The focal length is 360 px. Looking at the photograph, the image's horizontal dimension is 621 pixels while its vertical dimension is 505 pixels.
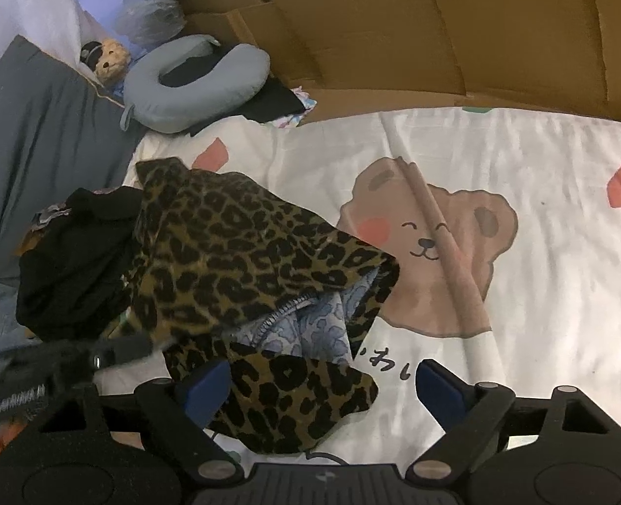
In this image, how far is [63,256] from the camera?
1.383ft

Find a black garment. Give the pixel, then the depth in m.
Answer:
[71, 264], 0.418 m

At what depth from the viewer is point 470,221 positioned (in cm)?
30.9

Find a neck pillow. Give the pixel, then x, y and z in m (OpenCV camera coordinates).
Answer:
(194, 86), at (-0.203, -0.289, 0.570)

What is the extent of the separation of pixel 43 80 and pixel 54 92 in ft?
0.140

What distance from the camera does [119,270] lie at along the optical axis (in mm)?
454

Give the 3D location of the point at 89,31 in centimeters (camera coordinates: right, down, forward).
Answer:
(-51.8, -52.1, 61.9)

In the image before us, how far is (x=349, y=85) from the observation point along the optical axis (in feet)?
2.034

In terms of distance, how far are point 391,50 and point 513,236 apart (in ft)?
1.190

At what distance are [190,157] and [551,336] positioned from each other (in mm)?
554

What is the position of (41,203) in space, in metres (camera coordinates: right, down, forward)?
(-0.501, -0.098, 0.541)

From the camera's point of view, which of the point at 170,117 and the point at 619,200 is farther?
the point at 170,117

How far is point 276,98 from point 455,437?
65.2 centimetres

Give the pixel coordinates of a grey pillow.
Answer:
(21, 141)

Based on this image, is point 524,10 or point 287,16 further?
point 287,16

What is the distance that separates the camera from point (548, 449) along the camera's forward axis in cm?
5.1

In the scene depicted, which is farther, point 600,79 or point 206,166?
point 206,166

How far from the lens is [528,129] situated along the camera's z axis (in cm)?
34.1

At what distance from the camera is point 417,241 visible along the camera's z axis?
1.062 ft

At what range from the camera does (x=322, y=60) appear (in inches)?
23.94
